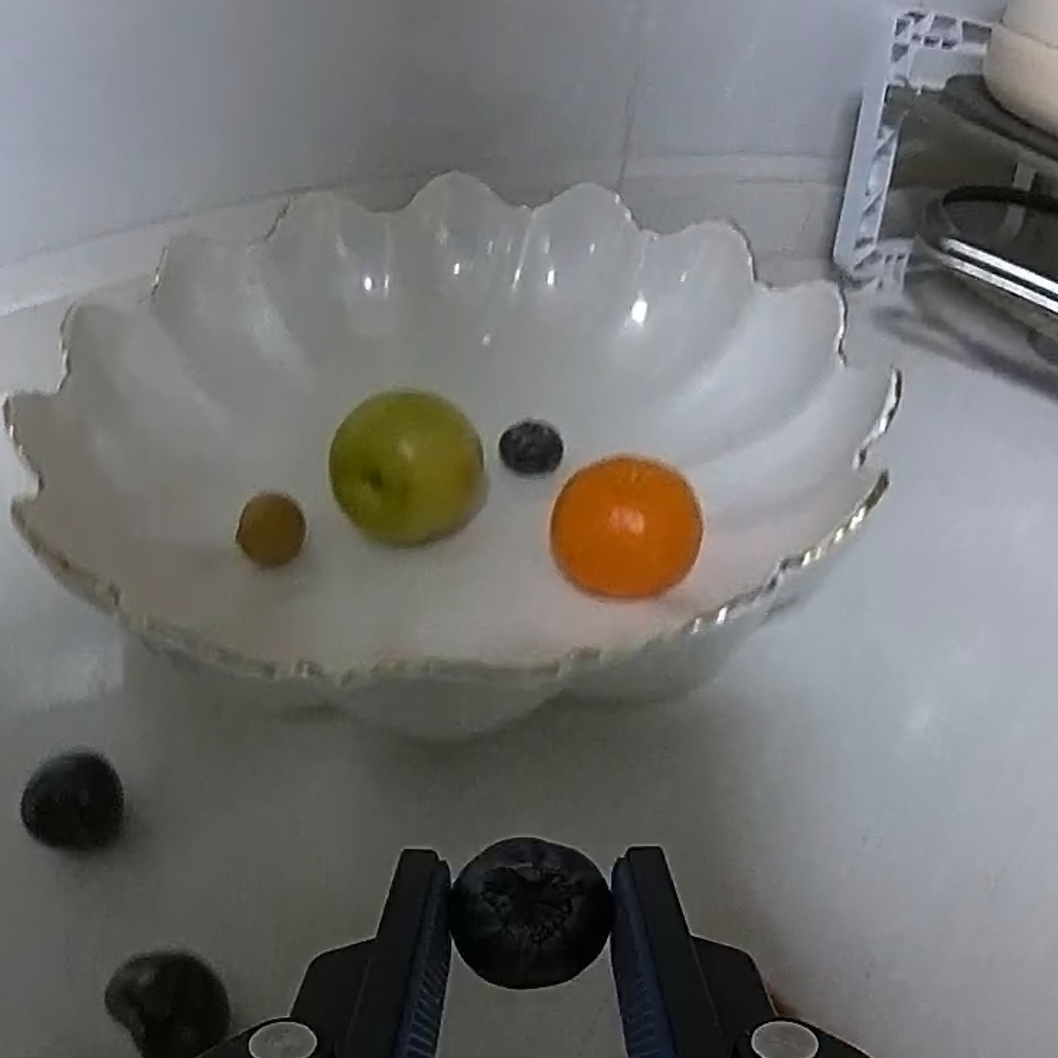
After a pan to centre the pot rack at 928,90 that goes twice as far as needed, on which side of centre does the pot rack at 928,90 end up, left or right?
Left.
In top-left-origin pixel coordinates, is the y of the green apple minus the y of the blueberry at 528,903 positive or negative?
Negative.
If this photo were turned upside down, which would then appear higher in it: the blueberry or the green apple?
The blueberry.
Suppose both were swapped for identical balls at the same spots. Which ball would appear tinier, the blueberry or the green apple?
The green apple.
